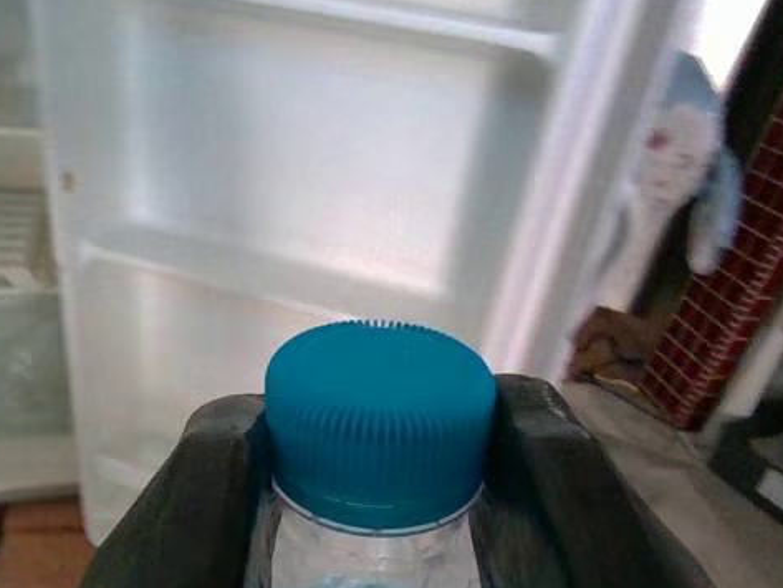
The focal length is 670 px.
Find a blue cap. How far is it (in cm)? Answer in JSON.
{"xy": [376, 404], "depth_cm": 7.9}
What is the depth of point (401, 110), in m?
0.46
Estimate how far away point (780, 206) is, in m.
1.26
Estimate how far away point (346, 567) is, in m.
0.09
